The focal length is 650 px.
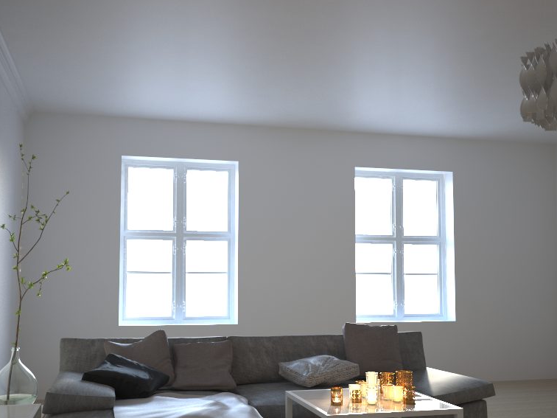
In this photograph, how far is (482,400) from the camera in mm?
3959

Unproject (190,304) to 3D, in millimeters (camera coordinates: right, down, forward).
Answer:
(-933, 1008, 6891)

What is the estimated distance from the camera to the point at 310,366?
411cm

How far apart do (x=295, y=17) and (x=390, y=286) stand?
13.3 ft

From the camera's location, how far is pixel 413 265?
7.58m

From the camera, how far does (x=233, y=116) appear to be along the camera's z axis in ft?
21.8

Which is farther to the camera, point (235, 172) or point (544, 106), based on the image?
point (235, 172)

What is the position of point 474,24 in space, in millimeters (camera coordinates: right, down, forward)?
(1287, -1205, 4340)

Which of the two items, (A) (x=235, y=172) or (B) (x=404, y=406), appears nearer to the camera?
(B) (x=404, y=406)

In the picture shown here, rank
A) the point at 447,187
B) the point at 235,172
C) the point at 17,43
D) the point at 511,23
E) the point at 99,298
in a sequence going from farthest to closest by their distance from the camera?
the point at 447,187, the point at 235,172, the point at 99,298, the point at 17,43, the point at 511,23

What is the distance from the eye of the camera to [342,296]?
7054 millimetres

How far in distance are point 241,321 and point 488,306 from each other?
2.91m

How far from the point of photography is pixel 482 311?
293 inches

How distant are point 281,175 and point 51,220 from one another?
7.80 ft

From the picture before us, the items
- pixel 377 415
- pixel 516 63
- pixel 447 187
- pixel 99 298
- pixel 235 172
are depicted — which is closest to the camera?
pixel 377 415

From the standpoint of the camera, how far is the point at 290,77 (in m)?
5.42

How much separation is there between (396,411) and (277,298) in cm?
397

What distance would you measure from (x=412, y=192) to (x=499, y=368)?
2.25 metres

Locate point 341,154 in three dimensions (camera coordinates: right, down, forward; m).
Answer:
(0.70, -0.60, 7.24)

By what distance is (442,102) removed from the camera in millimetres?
6119

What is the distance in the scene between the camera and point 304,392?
3492mm

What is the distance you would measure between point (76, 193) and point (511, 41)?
421 centimetres

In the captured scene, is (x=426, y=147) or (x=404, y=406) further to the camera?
(x=426, y=147)
